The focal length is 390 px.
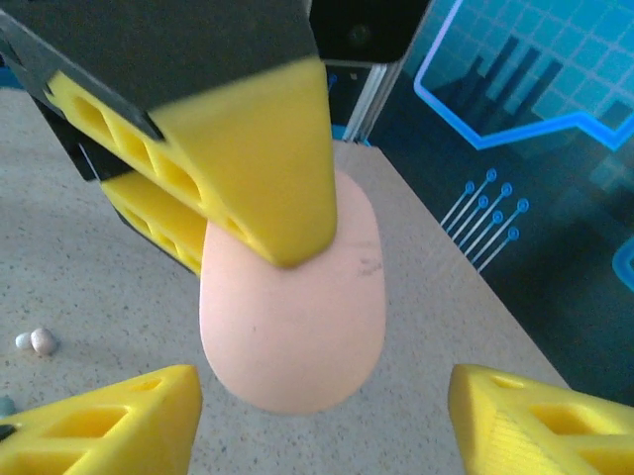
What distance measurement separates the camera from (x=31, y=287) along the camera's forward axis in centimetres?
33.8

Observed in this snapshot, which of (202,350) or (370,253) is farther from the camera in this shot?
(202,350)

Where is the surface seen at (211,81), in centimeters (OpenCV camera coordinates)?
(-1.8, -2.6, 6.3)

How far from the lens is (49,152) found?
0.469 meters

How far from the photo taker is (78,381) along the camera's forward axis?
297 mm

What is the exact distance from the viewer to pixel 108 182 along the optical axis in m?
0.119

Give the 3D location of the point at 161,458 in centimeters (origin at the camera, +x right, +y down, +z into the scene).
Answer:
(-3.0, 4.1, 7.3)

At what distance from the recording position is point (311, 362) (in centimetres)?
8.0

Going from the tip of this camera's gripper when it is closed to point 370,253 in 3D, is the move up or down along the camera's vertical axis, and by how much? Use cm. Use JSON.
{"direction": "up", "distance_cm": 3.2}

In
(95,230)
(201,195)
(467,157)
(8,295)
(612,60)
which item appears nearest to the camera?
(201,195)

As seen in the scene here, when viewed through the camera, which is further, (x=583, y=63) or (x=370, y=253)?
(x=583, y=63)

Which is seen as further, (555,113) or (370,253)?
(555,113)

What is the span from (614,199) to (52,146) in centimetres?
69.3

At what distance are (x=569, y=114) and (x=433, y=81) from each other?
270 millimetres

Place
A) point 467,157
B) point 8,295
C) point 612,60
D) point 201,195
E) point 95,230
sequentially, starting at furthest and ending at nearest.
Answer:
point 467,157 > point 612,60 > point 95,230 > point 8,295 > point 201,195

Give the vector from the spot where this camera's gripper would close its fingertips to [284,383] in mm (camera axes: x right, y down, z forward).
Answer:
(-8, -6, -14)

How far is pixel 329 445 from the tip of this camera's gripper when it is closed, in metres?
0.277

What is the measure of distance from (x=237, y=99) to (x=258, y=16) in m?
0.016

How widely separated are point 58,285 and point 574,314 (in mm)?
591

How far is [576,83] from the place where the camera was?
50.1 centimetres

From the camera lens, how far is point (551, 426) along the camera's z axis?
7.0 cm

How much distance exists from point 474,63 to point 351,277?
67.9cm

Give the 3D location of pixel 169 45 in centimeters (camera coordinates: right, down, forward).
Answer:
(-2.4, -3.2, 6.2)

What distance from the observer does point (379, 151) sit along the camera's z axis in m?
0.835

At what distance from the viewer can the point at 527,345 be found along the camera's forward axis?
53.1 cm

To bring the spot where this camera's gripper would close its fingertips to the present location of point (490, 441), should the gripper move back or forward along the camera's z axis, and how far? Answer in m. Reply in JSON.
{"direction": "back", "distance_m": 0.021}

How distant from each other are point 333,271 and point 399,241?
21.11 inches
